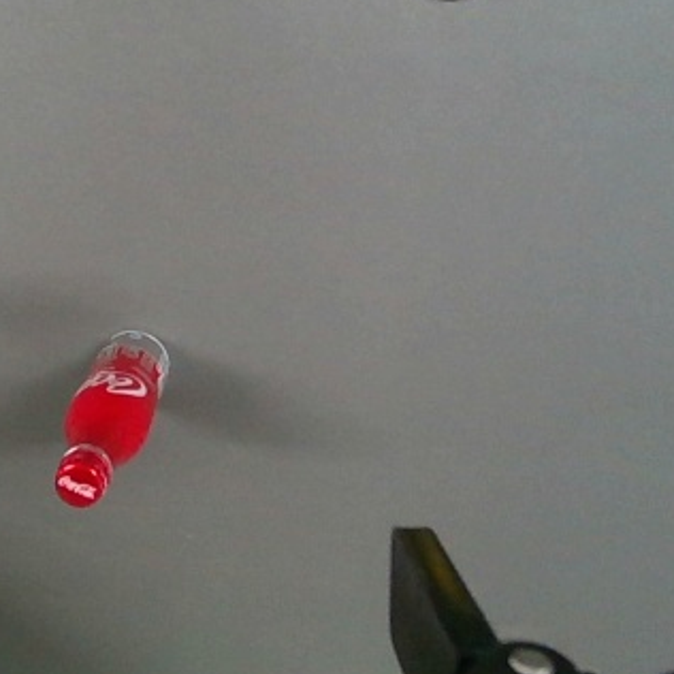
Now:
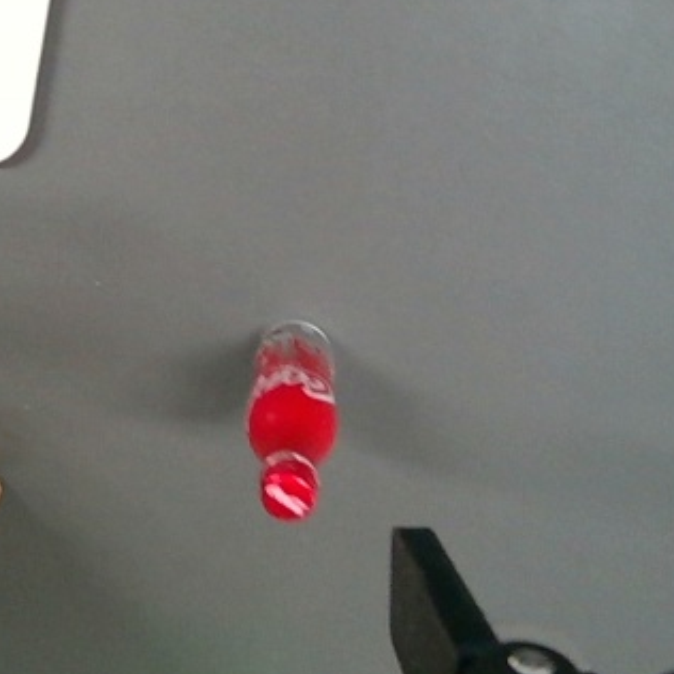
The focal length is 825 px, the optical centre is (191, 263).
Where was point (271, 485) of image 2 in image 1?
[63, 476]
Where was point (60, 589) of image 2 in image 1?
out of view
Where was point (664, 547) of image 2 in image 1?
[523, 475]
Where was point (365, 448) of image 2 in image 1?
[223, 438]
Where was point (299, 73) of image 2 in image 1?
[73, 106]
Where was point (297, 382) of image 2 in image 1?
[102, 383]
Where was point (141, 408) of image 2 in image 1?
[11, 441]
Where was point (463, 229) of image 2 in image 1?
[256, 215]
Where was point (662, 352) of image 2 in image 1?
[467, 292]
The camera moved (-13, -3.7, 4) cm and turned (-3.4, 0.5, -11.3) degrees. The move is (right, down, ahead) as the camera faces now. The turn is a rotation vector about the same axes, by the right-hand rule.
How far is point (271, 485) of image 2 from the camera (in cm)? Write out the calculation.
In image 1: (63, 476)
Lens distortion: small
Without the rotation = (63, 476) rotated by (3.4, -0.5, 11.3) degrees = (23, 396)
Parallax in x = 23 - 271 = -248 px
Pixels from centre = 23 - 191 = -168 px
Depth = (focal length · move right - pixels from centre · move ahead) / parallax = (825 · (-13) - (-168) · 4) / (-248) = (-10725 - (-672)) / (-248) = -10053 / (-248) = 40.5 cm
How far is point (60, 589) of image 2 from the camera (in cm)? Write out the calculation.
In image 1: out of view, so can't triangulate
Depth by eye ≈ 66.1 cm
